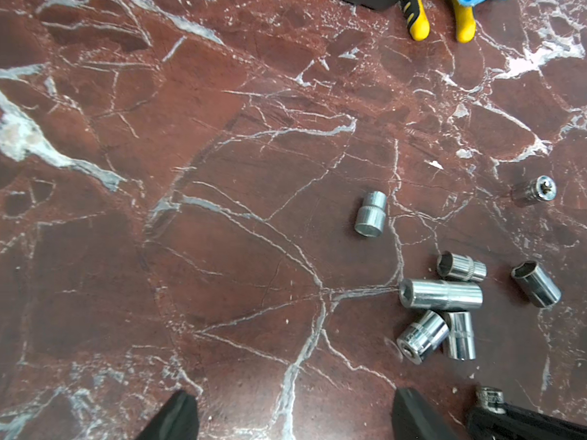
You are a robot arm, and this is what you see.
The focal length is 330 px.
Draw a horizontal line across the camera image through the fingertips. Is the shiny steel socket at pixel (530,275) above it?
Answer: Yes.
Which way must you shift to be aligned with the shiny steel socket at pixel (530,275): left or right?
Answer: Right, that's it.
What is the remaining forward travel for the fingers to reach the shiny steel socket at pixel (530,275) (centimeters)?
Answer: The shiny steel socket at pixel (530,275) is 11.2 centimeters ahead.
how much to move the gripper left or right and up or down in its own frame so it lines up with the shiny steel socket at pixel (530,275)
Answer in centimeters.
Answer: The sideways and vertical offset from the gripper's axis to the shiny steel socket at pixel (530,275) is 15.5 centimeters right and 4.0 centimeters down.
